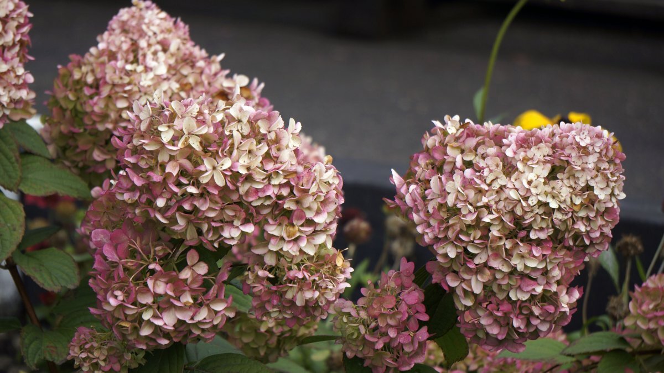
The green leaf located at 540,351 — depth?
Answer:
Around 32.1 inches.
